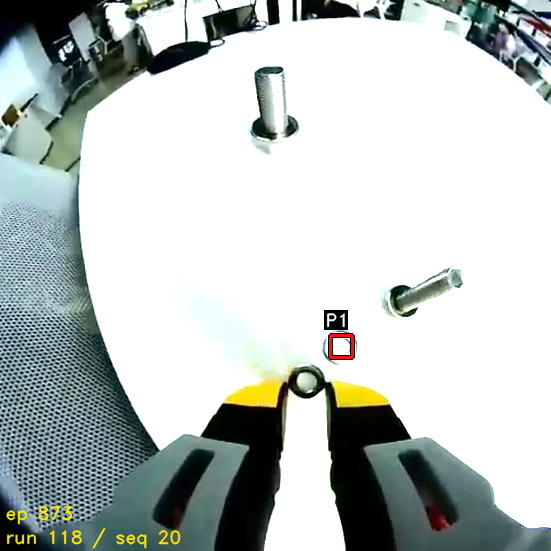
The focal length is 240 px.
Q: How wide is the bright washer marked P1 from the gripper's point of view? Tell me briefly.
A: About 1.9 cm, judging by the image.
